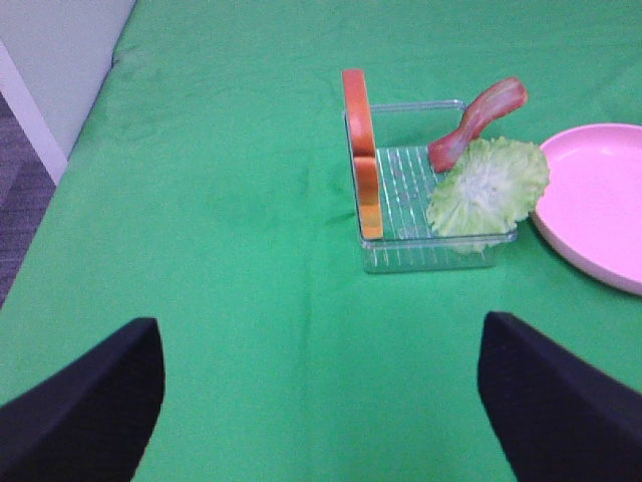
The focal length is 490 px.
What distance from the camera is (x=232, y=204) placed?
51.5 cm

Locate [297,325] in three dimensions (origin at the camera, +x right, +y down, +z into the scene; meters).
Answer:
(-0.018, 0.090, 0.418)

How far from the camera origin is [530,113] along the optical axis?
0.60m

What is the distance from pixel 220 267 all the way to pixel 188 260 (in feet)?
0.11

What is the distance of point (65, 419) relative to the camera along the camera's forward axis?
77 mm

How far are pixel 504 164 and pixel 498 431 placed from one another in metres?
0.38

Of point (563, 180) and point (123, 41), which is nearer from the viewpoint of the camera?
point (563, 180)

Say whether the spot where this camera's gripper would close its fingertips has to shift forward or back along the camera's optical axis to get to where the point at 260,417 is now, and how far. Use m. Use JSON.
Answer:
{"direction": "forward", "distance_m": 0.249}

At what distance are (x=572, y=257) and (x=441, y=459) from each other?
8.19 inches

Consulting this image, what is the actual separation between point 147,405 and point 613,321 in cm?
41.5

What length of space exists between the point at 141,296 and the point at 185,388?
0.329 ft

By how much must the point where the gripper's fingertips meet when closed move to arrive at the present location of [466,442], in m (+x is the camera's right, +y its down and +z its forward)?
(0.105, 0.126, 0.232)

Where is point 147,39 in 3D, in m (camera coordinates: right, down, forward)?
(-0.257, -0.269, 0.749)

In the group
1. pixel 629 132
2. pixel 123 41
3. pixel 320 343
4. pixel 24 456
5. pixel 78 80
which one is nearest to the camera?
pixel 24 456

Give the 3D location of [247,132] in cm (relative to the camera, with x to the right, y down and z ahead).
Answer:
(-8.6, -10.4, 59.5)

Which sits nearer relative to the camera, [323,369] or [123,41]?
[323,369]

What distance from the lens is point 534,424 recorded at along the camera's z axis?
9.6 centimetres

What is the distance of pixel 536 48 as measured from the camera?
0.70 metres

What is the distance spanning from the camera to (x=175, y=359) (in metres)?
0.40

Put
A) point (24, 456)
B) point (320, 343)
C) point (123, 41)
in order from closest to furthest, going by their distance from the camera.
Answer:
point (24, 456) < point (320, 343) < point (123, 41)

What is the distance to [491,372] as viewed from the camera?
4.50 inches

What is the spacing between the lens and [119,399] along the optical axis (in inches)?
3.78

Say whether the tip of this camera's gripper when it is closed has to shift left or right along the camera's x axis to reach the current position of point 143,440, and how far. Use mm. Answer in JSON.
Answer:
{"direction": "left", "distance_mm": 38}

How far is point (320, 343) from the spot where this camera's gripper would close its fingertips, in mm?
294

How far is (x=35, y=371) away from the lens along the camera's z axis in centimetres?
39.9

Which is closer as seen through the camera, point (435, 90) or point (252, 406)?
point (252, 406)

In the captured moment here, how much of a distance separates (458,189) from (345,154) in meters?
0.14
